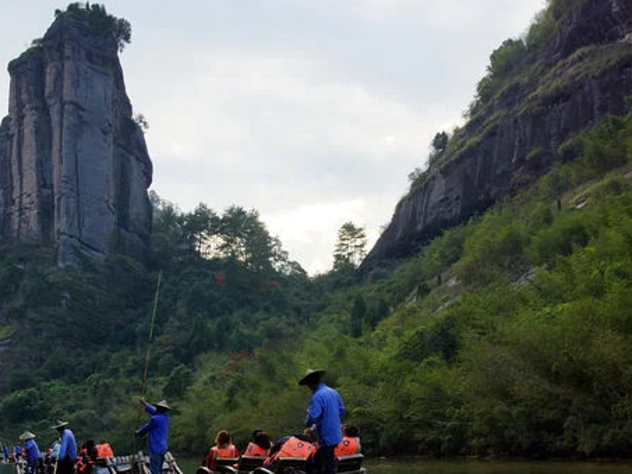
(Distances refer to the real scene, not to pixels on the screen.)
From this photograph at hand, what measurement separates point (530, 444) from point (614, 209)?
672 inches

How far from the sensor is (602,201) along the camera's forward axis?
48781mm

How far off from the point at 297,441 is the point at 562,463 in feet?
48.4

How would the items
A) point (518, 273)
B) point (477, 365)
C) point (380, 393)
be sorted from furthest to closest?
point (518, 273) > point (380, 393) > point (477, 365)

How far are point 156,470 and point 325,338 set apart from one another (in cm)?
3714

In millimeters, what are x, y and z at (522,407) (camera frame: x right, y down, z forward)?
(7133, 5913, 27894)

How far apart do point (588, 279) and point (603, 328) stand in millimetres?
4985

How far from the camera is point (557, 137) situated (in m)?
71.3

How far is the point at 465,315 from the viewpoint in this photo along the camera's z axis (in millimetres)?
39302

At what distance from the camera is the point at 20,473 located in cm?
2809

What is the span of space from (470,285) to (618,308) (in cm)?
3012

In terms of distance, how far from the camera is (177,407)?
59.4m

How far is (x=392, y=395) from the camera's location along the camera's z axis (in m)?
37.5

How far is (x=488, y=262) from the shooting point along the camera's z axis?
55.3 meters

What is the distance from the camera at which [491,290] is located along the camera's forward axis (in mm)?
46165

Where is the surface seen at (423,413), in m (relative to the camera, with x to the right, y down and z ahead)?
(4.64, 7.63, 34.71)

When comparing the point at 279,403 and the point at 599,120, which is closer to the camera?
the point at 279,403

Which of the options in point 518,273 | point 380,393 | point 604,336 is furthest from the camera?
point 518,273

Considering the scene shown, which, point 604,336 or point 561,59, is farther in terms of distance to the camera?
point 561,59

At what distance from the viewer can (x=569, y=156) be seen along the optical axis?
225ft

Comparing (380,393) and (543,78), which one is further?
(543,78)

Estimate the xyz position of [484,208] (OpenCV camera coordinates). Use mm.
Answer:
(16159, -2729, 77529)

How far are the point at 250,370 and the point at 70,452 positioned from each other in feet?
115
